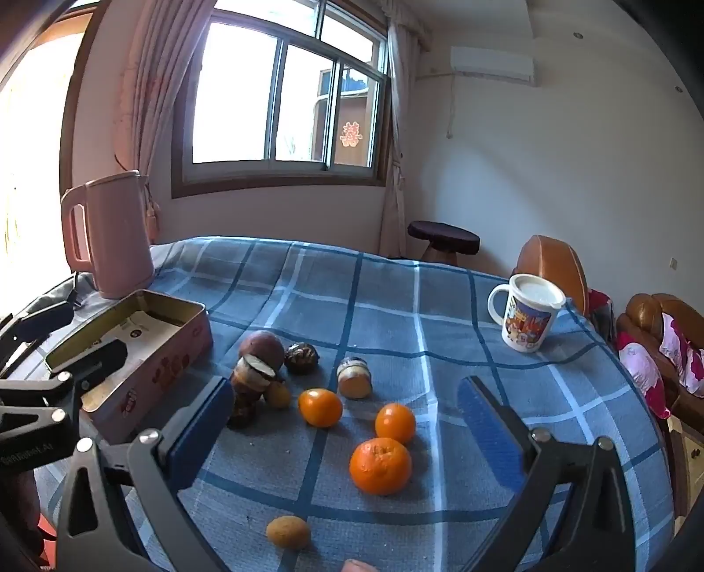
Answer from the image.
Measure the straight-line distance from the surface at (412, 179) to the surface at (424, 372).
Just about 101.8 inches.
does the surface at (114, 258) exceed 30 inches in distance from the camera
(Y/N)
N.
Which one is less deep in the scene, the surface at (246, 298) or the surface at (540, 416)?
That would be the surface at (540, 416).
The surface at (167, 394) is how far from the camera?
The camera is 8.9 inches from the surface at (167, 394).
